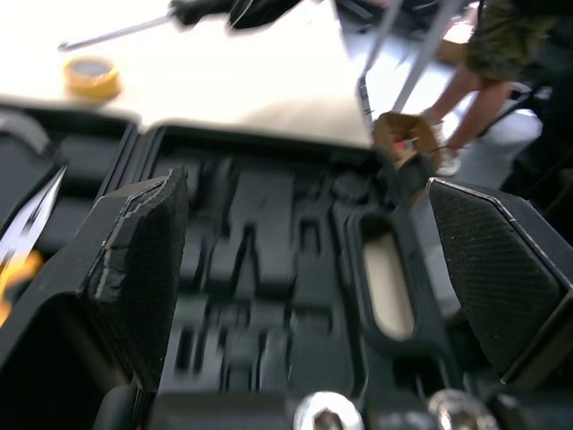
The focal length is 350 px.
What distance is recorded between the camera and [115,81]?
12.16 inches

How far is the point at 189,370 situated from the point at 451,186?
0.492 feet

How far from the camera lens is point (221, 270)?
0.717 ft

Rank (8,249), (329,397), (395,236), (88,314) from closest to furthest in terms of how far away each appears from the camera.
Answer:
(88,314)
(329,397)
(8,249)
(395,236)

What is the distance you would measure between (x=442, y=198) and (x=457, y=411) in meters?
0.052

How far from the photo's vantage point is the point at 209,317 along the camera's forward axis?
0.197 m

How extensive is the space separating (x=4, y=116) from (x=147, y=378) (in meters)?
0.259

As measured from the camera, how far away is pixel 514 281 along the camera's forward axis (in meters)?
0.065

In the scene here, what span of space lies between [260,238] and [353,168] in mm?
107

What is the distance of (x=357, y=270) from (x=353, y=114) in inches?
8.58

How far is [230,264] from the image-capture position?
8.78 inches

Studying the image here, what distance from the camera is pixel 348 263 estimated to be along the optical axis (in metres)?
0.231

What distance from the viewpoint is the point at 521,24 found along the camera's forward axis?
3.404 ft

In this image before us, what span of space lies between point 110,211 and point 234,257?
0.164 m

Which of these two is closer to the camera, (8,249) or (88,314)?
(88,314)

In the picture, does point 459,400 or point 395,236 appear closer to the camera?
point 459,400

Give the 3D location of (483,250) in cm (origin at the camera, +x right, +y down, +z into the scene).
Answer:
(4.2, 0.8, 7.5)

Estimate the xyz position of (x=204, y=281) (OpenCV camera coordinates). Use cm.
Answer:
(-5.0, 4.1, 21.1)

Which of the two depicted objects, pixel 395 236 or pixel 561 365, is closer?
pixel 561 365

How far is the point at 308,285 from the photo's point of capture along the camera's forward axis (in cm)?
22.3

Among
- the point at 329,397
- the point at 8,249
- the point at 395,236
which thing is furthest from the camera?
the point at 395,236

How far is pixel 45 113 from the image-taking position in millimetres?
246

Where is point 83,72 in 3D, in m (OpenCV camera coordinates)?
(-0.175, -0.122, 0.299)
